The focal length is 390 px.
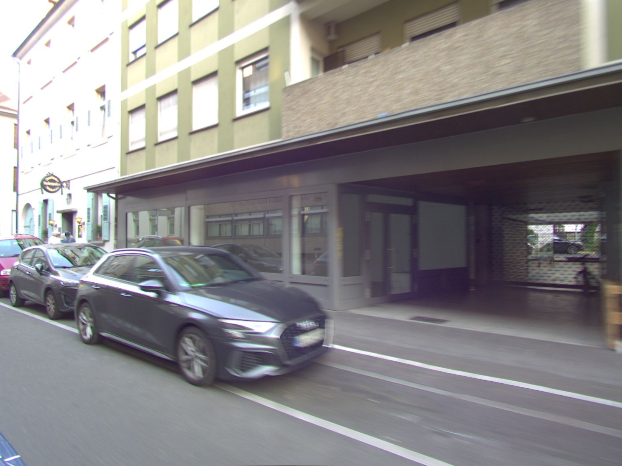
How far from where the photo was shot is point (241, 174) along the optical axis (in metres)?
9.32

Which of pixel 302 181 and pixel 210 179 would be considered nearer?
pixel 302 181

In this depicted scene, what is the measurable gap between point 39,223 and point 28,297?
12325mm

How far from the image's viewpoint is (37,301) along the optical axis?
7.89 metres

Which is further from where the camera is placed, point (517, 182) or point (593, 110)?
point (517, 182)

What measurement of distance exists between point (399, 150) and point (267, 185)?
10.6 feet

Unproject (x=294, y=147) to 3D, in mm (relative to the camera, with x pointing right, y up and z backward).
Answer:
(-314, 1549, -7221)

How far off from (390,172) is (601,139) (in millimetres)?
2907

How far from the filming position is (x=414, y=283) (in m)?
9.34

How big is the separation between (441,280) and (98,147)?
12.9 metres

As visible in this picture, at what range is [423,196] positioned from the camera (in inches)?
378

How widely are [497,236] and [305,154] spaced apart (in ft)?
26.4

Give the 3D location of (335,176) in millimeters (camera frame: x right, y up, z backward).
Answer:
(467, 1087, -7651)

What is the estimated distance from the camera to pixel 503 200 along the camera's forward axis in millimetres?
11686

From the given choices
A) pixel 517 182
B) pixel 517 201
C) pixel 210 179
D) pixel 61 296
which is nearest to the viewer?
pixel 61 296

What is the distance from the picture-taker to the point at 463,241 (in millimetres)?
11248

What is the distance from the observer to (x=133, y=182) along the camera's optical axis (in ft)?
35.2

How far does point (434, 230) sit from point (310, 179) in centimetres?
530

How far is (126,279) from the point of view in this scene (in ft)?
16.2

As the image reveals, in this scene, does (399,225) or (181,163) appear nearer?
(181,163)

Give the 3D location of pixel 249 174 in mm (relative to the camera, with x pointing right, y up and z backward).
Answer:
(-1476, 1360, -9176)

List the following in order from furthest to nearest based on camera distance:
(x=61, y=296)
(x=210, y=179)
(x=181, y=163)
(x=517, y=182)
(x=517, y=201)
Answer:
(x=517, y=201) > (x=181, y=163) > (x=210, y=179) > (x=517, y=182) > (x=61, y=296)

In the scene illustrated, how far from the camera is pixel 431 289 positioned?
9.82 m
